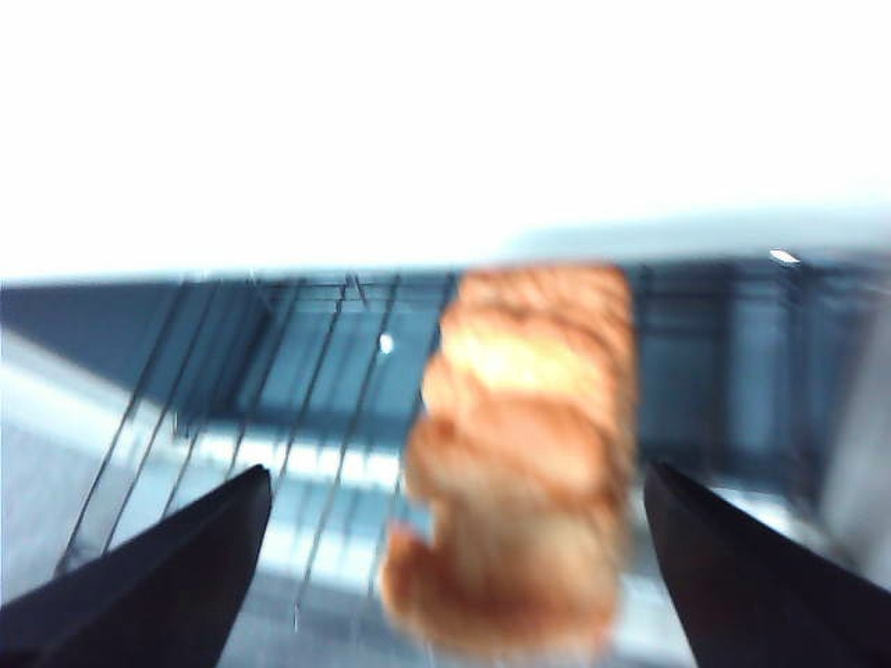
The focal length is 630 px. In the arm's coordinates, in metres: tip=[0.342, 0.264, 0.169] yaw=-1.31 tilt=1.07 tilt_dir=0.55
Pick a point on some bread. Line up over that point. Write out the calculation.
Bread: at (522, 459)
Where the gripper would land: (499, 513)
Error right in the image ≈ 0.006 m
Error up in the image ≈ 0.012 m
Image right, in the arm's axes = (cos(yaw), sin(yaw)) = (cos(-1.31), sin(-1.31)) = (0.258, -0.966)
Image up, in the arm's axes = (-sin(yaw), cos(yaw)) = (0.966, 0.258)
Move = error right × image right + error up × image up = 0.006 × (0.258, -0.966) + 0.012 × (0.966, 0.258) = (0.013, -0.003) m
Goal = tip + move = (0.342, 0.264) + (0.013, -0.003) = (0.355, 0.261) m
Distance to move = √(0.013² + (-0.003)²) = 0.013 m
Lined up to begin with (within 0.02 m)? 0.013 < 0.02, so yes
